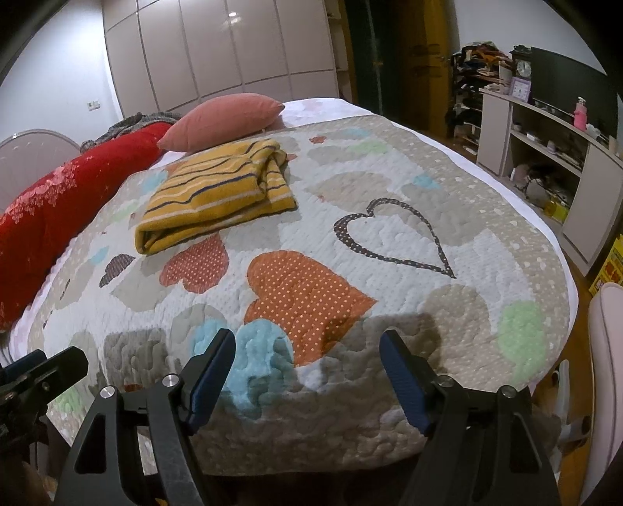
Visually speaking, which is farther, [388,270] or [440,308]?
[388,270]

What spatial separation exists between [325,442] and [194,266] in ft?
0.673

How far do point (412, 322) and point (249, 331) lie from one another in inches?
5.04

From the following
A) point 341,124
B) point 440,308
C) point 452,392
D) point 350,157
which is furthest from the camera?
point 341,124

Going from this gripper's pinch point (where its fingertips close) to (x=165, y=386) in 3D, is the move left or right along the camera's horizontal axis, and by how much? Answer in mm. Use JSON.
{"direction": "left", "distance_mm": 51}

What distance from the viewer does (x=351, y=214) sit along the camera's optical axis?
0.850 ft

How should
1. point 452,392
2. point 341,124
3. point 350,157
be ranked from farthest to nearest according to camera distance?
point 341,124 → point 350,157 → point 452,392

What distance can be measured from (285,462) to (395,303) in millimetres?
148

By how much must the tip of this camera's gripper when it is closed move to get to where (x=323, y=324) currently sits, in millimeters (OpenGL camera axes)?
(11, -7, -49)

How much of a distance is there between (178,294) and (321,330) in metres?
0.140

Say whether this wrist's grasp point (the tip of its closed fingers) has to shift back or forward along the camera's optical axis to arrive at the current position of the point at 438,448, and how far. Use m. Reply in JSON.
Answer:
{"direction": "back", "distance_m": 0.086}

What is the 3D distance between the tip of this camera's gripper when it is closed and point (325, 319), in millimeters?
52

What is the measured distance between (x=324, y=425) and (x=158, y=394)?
0.122 m

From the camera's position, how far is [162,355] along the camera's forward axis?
6.73 inches

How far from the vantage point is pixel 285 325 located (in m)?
0.182

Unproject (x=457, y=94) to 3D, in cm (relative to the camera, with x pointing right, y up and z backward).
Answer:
(137.0, 158.9, -142.4)

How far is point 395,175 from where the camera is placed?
31.6 centimetres

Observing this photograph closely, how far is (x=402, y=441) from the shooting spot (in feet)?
0.419

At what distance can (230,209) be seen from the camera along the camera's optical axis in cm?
25.5

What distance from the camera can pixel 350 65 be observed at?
1.991 metres

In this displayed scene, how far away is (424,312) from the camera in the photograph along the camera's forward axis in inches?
6.69

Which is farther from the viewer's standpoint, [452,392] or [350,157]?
[350,157]

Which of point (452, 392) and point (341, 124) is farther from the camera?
point (341, 124)

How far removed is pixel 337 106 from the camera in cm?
88.6

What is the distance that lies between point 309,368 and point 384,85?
3.417 meters

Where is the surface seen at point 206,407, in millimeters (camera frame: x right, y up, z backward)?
(-36, -50, -69)

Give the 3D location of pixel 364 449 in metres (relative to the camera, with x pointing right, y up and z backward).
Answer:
(0.040, -0.128, -0.129)
